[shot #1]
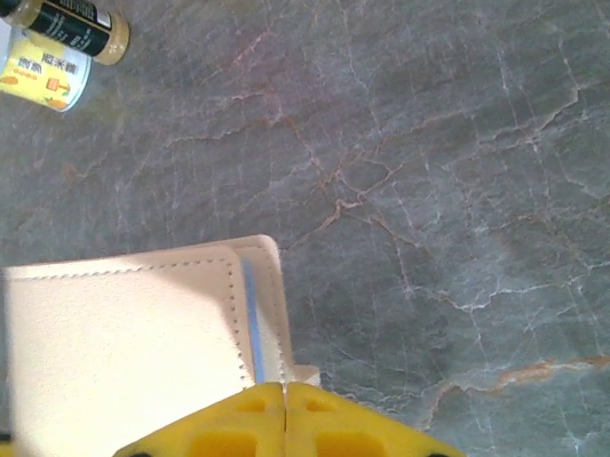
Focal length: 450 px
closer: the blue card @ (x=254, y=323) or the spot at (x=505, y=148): The blue card @ (x=254, y=323)
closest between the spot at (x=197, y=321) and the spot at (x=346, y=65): The spot at (x=197, y=321)
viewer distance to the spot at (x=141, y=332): 11.0 centimeters
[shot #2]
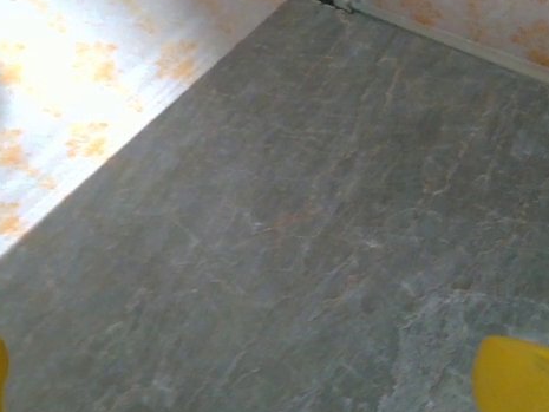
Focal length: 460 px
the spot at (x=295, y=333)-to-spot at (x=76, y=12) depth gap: 13.0 centimeters
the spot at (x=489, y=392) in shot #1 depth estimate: 17.4 centimeters
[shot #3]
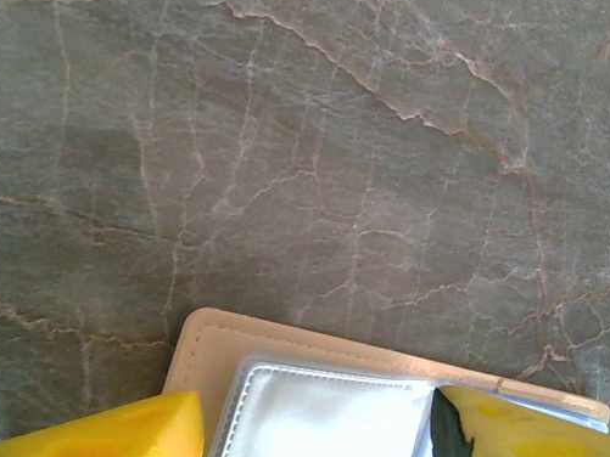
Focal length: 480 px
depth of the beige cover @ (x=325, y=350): 12.0 centimeters
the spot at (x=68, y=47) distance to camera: 9.2 centimeters
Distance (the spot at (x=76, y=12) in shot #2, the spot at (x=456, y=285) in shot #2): 43.1 centimeters
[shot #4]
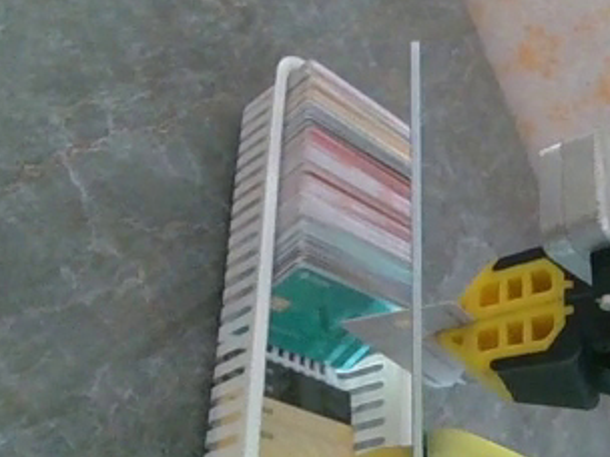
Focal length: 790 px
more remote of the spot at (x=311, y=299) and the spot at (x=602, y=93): The spot at (x=602, y=93)
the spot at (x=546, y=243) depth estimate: 23.5 centimeters
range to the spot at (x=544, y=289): 30.3 centimeters
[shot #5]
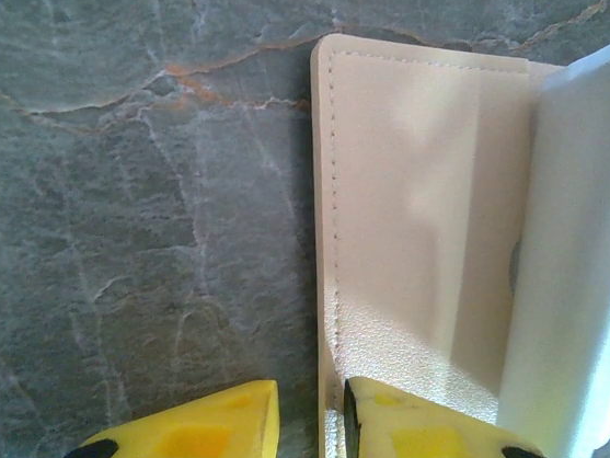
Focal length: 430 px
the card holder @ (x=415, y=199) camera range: 10.1 centimeters
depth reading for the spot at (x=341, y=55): 9.1 centimeters
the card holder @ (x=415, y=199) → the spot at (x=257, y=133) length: 4.0 centimeters
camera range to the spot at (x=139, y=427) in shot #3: 7.4 centimeters
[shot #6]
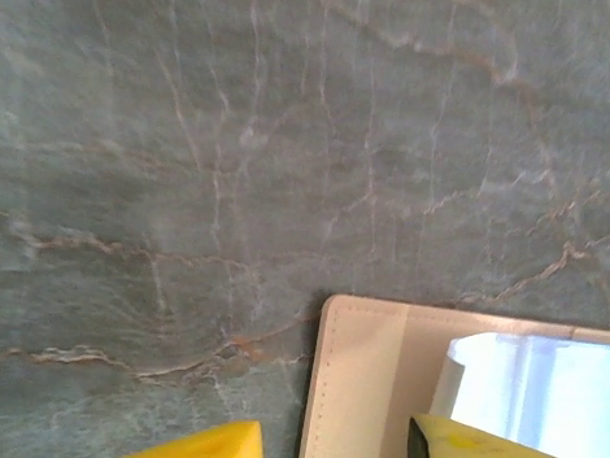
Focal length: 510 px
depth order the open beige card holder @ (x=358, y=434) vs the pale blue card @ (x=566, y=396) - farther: The pale blue card
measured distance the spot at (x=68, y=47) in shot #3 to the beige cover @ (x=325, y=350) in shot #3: 8.7 centimeters
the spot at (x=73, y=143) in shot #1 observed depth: 37.8 centimeters
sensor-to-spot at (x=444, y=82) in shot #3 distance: 13.2 centimeters
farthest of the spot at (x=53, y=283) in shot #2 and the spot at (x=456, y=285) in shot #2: The spot at (x=53, y=283) in shot #2
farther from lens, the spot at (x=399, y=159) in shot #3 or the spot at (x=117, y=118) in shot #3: The spot at (x=399, y=159) in shot #3
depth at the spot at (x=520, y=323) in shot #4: 29.9 centimeters
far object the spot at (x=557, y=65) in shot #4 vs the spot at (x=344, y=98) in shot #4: The spot at (x=557, y=65) in shot #4
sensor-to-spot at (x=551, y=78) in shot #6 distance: 17.8 centimeters
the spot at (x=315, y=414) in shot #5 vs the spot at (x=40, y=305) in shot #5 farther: The spot at (x=315, y=414) in shot #5
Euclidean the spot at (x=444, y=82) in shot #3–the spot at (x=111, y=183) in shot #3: 9.0 centimeters
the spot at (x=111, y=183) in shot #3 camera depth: 9.8 centimeters
